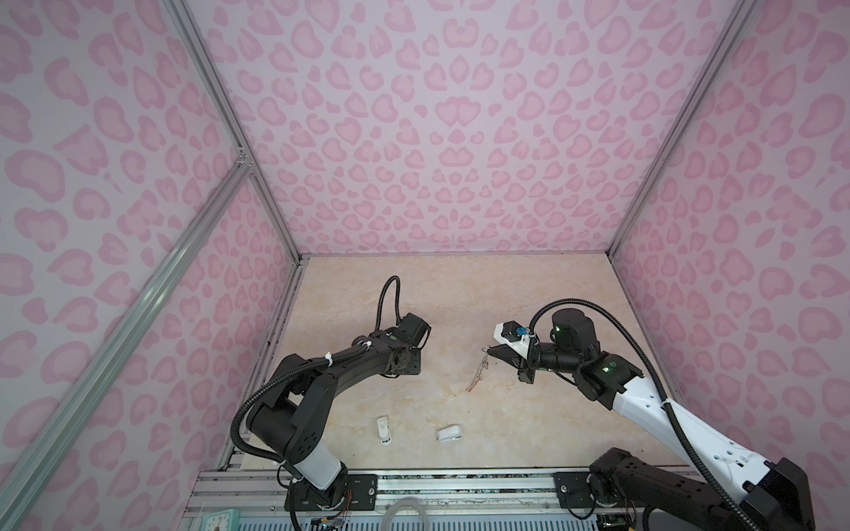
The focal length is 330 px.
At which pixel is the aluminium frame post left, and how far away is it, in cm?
(295, 244), 121.3 cm
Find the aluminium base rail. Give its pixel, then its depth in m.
(447, 488), 0.763 m
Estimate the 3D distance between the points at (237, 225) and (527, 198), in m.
0.880
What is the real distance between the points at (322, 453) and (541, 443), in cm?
52.6
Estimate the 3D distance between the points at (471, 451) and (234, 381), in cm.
67.2
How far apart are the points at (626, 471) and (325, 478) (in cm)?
56.0
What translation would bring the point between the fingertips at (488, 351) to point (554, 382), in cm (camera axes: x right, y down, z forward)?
12.9, 5.2, -5.3
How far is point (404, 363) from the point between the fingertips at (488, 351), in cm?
18.9
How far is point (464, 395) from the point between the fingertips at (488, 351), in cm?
21.8
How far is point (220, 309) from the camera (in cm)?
86.6
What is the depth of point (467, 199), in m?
1.088
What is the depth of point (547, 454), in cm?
80.9
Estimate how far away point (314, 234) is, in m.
1.187
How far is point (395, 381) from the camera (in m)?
0.925
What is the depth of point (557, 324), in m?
0.601
